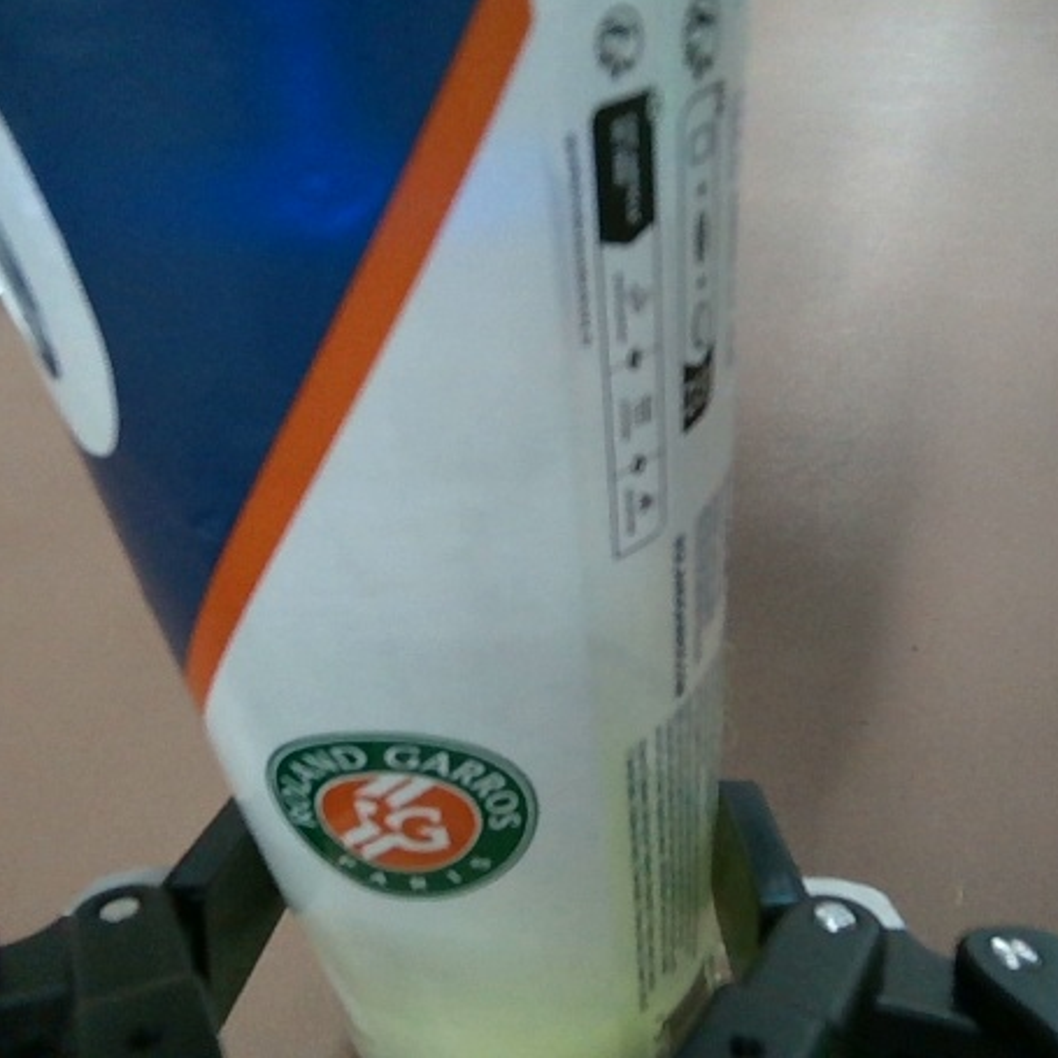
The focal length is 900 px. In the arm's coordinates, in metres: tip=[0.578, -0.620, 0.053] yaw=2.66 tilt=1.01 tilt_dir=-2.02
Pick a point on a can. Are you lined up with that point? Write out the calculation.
Can: pixel (359, 226)
Where the gripper would land, going straight down: (529, 985)
Gap right in the image ~ 0.003 m
Gap up in the image ~ -0.020 m (measured in the arm's xy plane; from this camera angle, the point appears above the landing spot)
Image right, in the arm's axes = (cos(yaw), sin(yaw)) = (cos(2.66), sin(2.66)) = (-0.886, 0.463)
Image up, in the arm's axes = (-sin(yaw), cos(yaw)) = (-0.463, -0.886)
Move = gap right * image right + gap up * image up = 0.003 * (-0.886, 0.463) + (-0.020) * (-0.463, -0.886) = (0.007, 0.019) m
Target = tip + move = (0.578, -0.620) + (0.007, 0.019) = (0.585, -0.601) m
Length of the move = sqrt(0.007**2 + 0.019**2) = 0.02025 m
Lined up (within 0.02 m)? 0.02025 >= 0.02, so no
